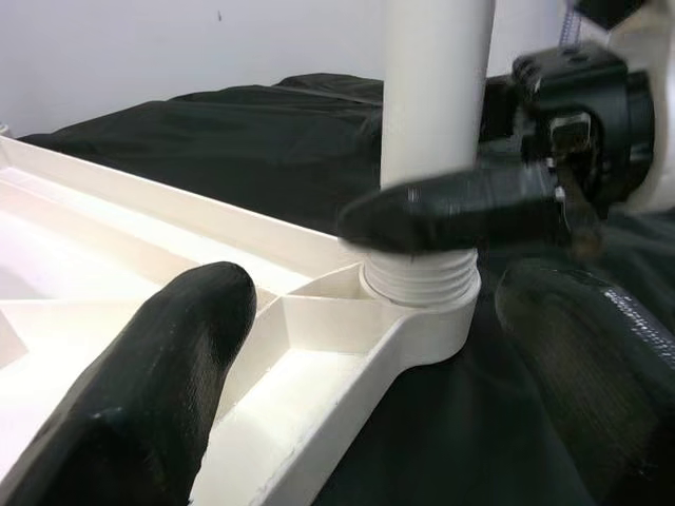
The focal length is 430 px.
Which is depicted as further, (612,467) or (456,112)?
(456,112)

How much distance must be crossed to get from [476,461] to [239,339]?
5.03 inches

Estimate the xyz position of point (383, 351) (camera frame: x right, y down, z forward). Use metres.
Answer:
(0.017, 0.041, 0.176)

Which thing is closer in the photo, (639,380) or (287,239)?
(639,380)

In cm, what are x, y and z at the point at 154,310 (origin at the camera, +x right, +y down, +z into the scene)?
(-3.1, 1.0, 7.0)

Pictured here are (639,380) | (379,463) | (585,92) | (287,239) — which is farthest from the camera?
(287,239)

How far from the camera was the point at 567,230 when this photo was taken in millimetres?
127

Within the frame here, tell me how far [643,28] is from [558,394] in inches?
4.53

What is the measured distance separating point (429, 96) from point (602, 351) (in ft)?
0.326

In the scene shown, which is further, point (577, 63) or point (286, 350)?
point (286, 350)

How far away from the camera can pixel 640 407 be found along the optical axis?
0.060 m

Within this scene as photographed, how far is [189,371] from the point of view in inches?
2.60

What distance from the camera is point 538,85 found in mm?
128

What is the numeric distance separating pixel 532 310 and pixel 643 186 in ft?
0.276

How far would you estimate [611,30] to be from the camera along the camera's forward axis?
132 mm

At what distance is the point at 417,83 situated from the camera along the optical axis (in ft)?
0.461

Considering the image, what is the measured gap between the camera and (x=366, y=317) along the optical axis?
0.648 feet

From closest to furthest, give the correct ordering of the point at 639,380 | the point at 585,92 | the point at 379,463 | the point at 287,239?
1. the point at 639,380
2. the point at 585,92
3. the point at 379,463
4. the point at 287,239

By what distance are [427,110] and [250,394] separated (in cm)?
13.9

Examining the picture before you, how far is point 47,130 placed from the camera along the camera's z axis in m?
0.498

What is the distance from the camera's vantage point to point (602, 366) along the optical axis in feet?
0.221

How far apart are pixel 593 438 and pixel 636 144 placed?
0.317 feet

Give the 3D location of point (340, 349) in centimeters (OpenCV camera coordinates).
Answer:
(-0.1, 4.7, 20.7)
